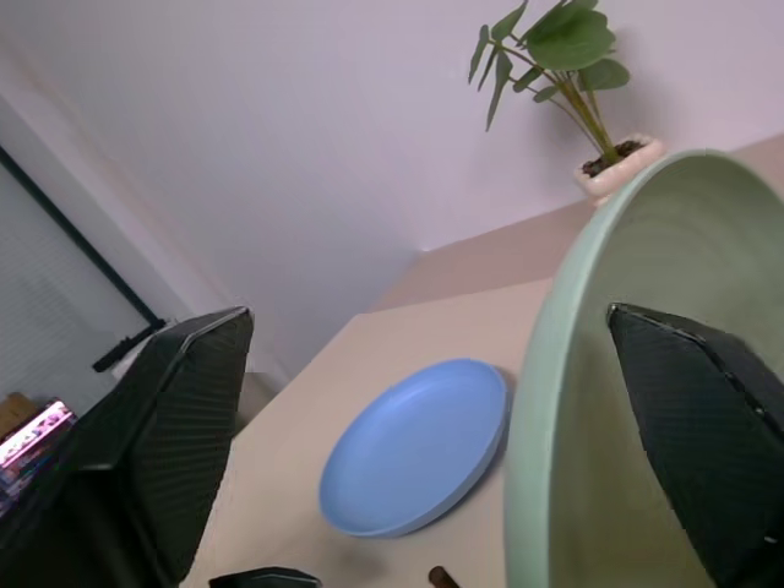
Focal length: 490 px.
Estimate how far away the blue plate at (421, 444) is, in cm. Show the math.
Actual size ≈ 18.8 cm
Edge pixels: (338, 528), (496, 370)
Size in the image = sqrt((496 - 338)^2 + (528 - 370)^2) = 223 px
Distance from the camera = focal length * actual size / size in the image = 490 * 18.8 / 223 = 41.3 cm
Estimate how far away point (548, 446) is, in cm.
7.9
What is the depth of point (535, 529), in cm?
7.5
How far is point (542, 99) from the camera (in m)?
0.593
